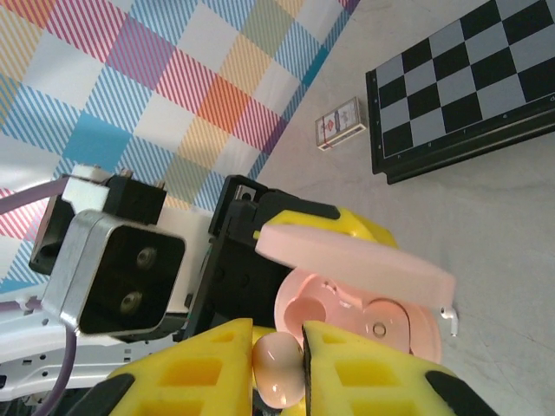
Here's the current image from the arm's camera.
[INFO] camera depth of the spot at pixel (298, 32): 0.698 m
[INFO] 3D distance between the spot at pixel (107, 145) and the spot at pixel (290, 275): 0.591 m
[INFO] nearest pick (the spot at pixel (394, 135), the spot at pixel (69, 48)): the spot at pixel (394, 135)
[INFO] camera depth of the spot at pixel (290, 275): 0.126 m
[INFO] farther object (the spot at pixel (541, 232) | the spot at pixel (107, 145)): the spot at pixel (107, 145)
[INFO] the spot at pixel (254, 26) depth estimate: 0.649 m
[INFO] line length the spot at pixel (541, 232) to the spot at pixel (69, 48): 0.674 m
